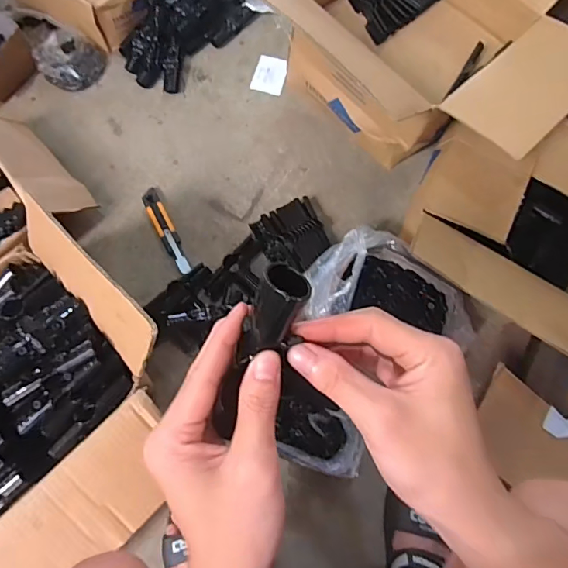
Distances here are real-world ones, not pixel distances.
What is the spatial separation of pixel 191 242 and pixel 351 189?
0.325 metres

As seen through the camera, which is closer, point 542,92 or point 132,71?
point 542,92

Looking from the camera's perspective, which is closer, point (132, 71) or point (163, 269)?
point (163, 269)

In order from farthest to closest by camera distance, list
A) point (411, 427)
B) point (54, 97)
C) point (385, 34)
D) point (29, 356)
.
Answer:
1. point (54, 97)
2. point (385, 34)
3. point (29, 356)
4. point (411, 427)

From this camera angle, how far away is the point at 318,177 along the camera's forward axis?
2.948ft

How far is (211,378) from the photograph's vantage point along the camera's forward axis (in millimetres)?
272

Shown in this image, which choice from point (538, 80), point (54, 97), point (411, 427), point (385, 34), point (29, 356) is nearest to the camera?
point (411, 427)

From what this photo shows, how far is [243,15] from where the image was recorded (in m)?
0.969

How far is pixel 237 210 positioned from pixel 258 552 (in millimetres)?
682

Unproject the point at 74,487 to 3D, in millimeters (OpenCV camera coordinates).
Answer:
(-276, 261, 628)

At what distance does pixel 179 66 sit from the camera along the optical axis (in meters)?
0.930

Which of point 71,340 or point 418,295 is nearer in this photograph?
point 71,340

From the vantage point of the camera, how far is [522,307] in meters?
0.653

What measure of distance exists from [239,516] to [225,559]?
2.4 cm

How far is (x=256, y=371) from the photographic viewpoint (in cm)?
27.5

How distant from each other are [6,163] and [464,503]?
79.0 cm

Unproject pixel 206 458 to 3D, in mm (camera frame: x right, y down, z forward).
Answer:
(-43, 93, 264)

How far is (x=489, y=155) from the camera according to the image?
781 mm

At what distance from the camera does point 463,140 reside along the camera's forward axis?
31.00 inches

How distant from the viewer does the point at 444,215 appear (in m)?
0.760

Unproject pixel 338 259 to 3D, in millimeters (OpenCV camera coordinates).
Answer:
(87, -43, 762)

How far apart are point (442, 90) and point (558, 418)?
55.9cm

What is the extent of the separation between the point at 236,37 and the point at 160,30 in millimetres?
169
